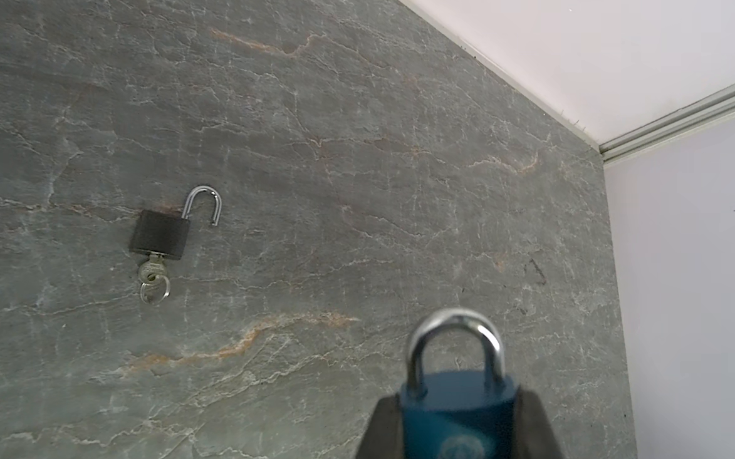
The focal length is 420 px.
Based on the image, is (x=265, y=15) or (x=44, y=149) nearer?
(x=44, y=149)

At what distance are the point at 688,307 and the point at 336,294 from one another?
58.0cm

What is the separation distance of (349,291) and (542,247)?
331mm

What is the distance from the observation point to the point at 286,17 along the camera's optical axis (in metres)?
0.459

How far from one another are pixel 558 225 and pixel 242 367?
1.627ft

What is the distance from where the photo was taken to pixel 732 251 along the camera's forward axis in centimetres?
58.2

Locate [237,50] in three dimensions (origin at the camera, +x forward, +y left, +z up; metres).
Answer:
(0.421, 0.120, 0.162)

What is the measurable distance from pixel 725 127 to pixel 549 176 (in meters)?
0.338

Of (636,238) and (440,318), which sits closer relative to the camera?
(440,318)

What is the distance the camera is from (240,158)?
15.72 inches

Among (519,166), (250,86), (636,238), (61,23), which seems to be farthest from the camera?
(636,238)

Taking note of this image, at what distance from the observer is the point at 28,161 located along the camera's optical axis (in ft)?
1.073

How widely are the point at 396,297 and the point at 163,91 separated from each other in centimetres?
27.3

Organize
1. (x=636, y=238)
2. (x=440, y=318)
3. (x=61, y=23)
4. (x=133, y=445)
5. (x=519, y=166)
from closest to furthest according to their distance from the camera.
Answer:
(x=440, y=318) → (x=133, y=445) → (x=61, y=23) → (x=519, y=166) → (x=636, y=238)

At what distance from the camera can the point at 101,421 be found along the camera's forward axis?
0.317m

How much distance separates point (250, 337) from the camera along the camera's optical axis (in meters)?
0.371

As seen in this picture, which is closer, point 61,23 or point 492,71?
point 61,23

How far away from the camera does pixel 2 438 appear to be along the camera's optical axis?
0.968ft

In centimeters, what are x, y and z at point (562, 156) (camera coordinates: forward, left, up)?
(69.7, -34.9, 12.0)

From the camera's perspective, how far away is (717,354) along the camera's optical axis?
56.8 centimetres

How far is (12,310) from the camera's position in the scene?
30.8 centimetres

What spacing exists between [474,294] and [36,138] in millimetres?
414

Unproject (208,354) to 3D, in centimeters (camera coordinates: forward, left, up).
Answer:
(35.4, 11.3, -8.4)
